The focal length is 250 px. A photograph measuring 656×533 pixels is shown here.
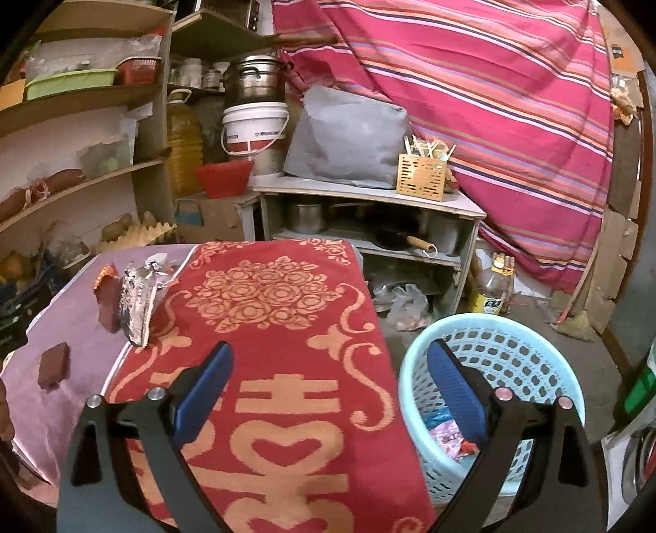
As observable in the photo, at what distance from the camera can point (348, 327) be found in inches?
12.17

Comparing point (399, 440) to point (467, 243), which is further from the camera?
point (467, 243)

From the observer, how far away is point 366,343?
0.282 m

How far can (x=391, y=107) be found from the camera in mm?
686

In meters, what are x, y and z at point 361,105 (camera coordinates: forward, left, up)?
(0.712, -0.109, 0.546)

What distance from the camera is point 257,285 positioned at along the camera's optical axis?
0.396 m

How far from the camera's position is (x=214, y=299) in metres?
0.358

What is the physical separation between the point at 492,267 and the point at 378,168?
2.095 feet

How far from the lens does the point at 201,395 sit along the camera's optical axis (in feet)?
0.248

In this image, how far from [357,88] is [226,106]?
1.867ft

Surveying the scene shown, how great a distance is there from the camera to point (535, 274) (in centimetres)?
103.0

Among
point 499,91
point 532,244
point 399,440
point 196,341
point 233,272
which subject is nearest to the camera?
point 399,440

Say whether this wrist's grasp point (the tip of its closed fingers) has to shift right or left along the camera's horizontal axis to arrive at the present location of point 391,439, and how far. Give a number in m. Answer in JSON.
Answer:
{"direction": "right", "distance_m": 0.053}

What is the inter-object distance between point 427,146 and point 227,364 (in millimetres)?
822

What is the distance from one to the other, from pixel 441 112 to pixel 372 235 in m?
0.613

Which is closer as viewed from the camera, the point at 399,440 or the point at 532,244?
the point at 399,440

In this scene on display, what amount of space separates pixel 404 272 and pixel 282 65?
105.7 cm

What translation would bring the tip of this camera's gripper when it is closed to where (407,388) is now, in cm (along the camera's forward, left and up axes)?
(7.6, -7.1, -7.2)

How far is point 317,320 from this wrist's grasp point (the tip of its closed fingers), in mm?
198

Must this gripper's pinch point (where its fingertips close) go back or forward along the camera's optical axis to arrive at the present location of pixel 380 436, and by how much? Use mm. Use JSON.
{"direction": "forward", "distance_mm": 53}

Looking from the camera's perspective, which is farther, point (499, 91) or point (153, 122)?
point (499, 91)

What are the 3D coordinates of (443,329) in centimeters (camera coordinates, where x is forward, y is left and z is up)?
(28.7, -14.2, -7.5)

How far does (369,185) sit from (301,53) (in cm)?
80.2

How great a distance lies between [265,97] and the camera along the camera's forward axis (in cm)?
83.8

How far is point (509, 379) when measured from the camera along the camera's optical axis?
28.9cm

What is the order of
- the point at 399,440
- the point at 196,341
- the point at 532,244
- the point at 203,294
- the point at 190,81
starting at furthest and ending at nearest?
1. the point at 532,244
2. the point at 190,81
3. the point at 203,294
4. the point at 196,341
5. the point at 399,440

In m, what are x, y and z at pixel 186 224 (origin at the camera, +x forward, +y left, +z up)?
(0.840, 0.539, 0.171)
